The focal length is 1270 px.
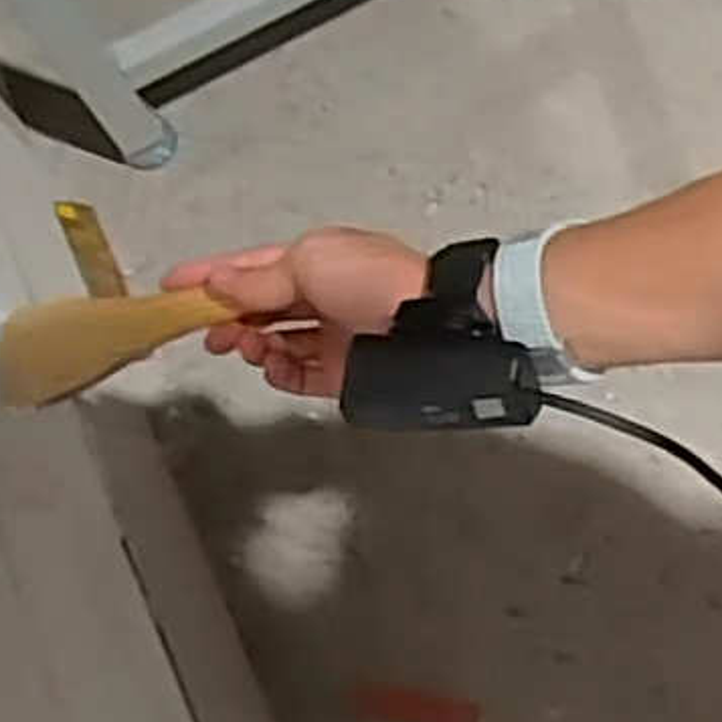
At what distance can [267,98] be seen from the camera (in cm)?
112.1

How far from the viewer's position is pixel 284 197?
1099mm

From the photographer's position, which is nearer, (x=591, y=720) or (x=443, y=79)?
(x=591, y=720)

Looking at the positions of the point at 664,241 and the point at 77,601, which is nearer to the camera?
the point at 664,241

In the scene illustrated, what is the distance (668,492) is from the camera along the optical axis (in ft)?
3.006

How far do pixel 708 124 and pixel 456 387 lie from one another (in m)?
0.668

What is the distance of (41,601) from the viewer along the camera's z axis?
23.61 inches

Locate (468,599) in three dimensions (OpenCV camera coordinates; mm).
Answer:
(78, 170, 921)

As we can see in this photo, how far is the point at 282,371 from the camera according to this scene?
56.4 cm

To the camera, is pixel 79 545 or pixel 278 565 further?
pixel 278 565

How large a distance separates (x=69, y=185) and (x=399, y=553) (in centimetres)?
45.2

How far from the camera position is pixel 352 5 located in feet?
3.789

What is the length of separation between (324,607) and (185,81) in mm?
500

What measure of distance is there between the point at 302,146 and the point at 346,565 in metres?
0.376

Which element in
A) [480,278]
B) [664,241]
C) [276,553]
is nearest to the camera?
[664,241]

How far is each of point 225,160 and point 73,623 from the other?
569mm

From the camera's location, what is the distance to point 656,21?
43.13 inches

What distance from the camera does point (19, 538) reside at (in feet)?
2.033

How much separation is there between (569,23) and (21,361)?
0.681m

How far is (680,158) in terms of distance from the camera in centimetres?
102.3

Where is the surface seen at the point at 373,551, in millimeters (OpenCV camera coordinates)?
(10, 138, 942)

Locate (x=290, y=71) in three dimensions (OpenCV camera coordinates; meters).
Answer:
(-0.063, -0.259, 1.128)

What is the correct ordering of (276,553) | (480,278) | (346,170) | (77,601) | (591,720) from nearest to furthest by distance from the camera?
(480,278), (77,601), (591,720), (276,553), (346,170)
